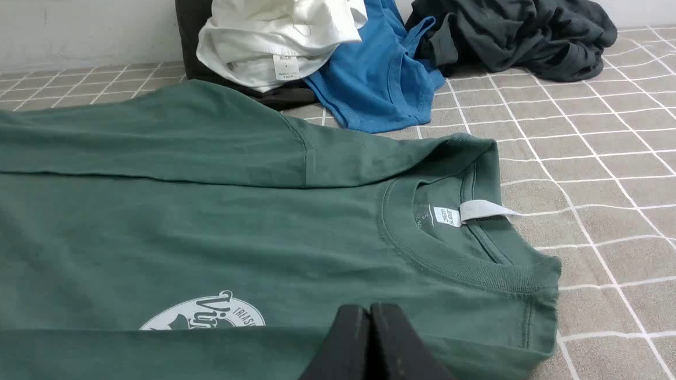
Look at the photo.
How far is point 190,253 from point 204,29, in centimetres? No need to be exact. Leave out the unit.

32

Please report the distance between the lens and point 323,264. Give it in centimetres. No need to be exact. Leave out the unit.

37

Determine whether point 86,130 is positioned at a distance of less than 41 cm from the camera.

no

